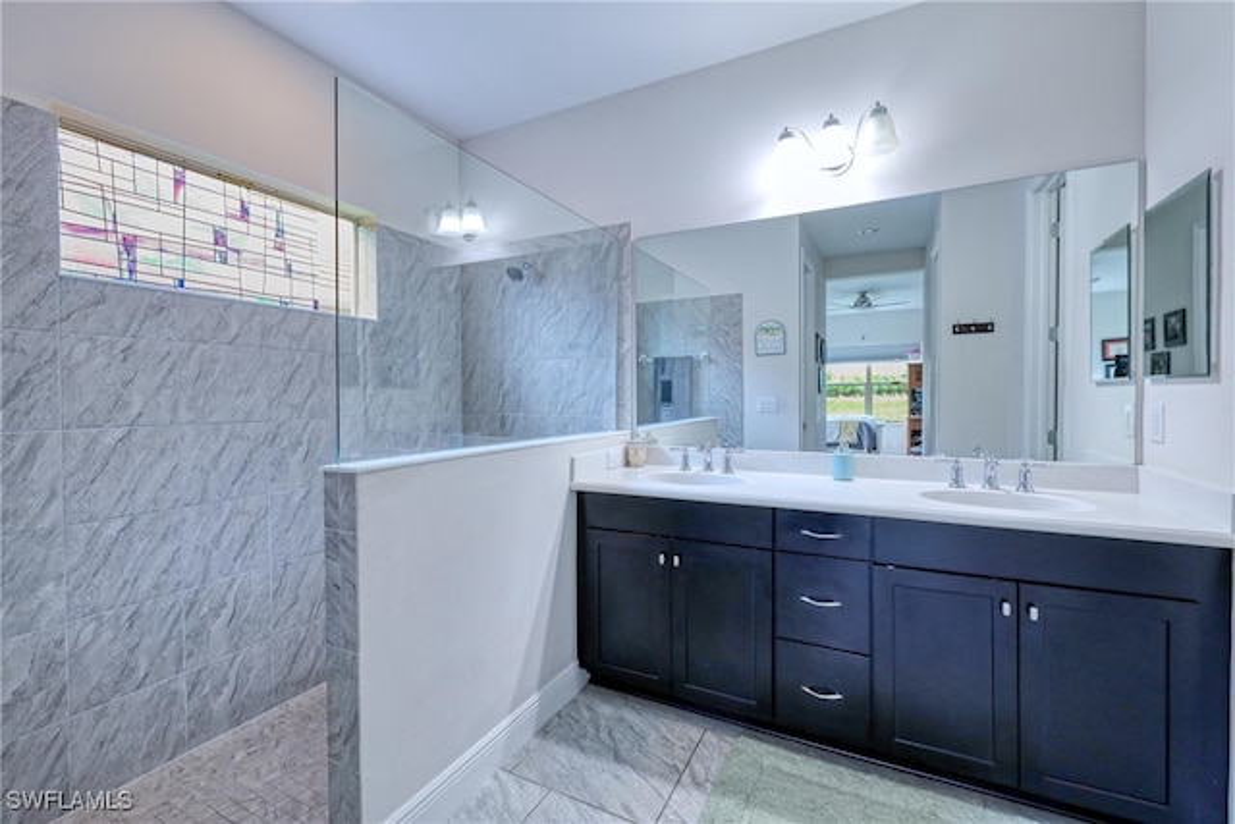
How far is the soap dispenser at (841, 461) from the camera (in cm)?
216.8
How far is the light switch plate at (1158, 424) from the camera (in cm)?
172.6
